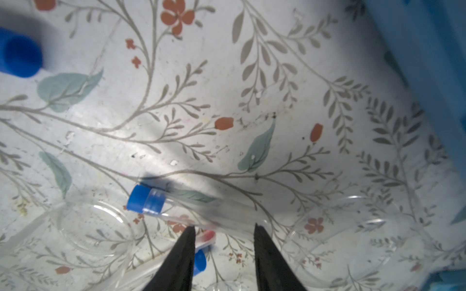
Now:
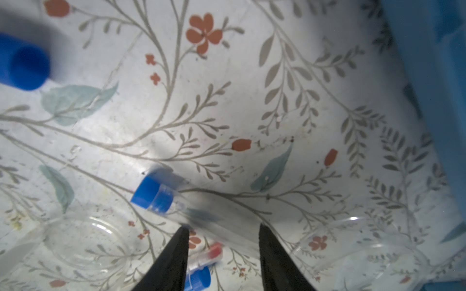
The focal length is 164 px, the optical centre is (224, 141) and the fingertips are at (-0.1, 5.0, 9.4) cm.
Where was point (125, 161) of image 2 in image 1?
[115, 145]
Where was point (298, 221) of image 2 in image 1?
[290, 202]
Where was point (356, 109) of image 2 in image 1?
[337, 81]
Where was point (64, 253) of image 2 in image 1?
[68, 238]
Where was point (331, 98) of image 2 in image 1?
[308, 70]
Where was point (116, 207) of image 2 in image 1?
[111, 191]
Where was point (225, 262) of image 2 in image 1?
[221, 248]
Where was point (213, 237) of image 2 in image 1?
[206, 221]
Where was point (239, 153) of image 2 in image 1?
[222, 132]
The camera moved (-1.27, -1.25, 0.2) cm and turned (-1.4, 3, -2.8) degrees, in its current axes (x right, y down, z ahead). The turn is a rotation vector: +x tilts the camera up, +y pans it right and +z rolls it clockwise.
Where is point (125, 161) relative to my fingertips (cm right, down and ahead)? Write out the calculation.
Match in image 1: (115, 145)
Lens distortion: small
With the camera's turn undone = (115, 145) rotated by (1.4, -3, 2.8) degrees = (102, 135)
Disparity in y = 135 - 161 = -26 px
Pixels from centre = 135 - 141 = -6 px
Depth = (focal length * move down - pixels from centre * move ahead) / disparity = (164 * (-1.25) - (-6) * 0.2) / (-26) = (-205 - (-1.2)) / (-26) = -203.8 / (-26) = 7.8 cm
Right of the camera = (x - centre x) * depth / focal length = (125 - 224) * 7.8 / 164 = -4.7 cm
Down from the camera = (y - centre y) * depth / focal length = (161 - 141) * 7.8 / 164 = 1.0 cm
From the fingertips = (right, down, depth) - fingertips = (-4.7, 1.0, 7.8) - (-0.1, 5.0, 9.4) = (-4.6, -4.0, -1.6) cm
Would closing now pinch that exact spot? no
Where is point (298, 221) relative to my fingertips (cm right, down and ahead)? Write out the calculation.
Match in image 1: (290, 202)
Lens distortion: small
With the camera's turn undone = (290, 202) rotated by (1.4, -3, 2.8) degrees = (277, 199)
Disparity in y = 199 - 221 = -22 px
Pixels from centre = 199 - 141 = 58 px
Depth = (focal length * move down - pixels from centre * move ahead) / disparity = (164 * (-1.25) - 58 * 0.2) / (-22) = (-205 - 11.6) / (-22) = -216.6 / (-22) = 9.8 cm
Right of the camera ~ 4.5 cm
Down from the camera ~ 4.5 cm
From the fingertips = (right, down, depth) - fingertips = (4.5, 4.5, 9.8) - (-0.1, 5.0, 9.4) = (4.6, -0.5, 0.4) cm
Would closing now pinch that exact spot? maybe
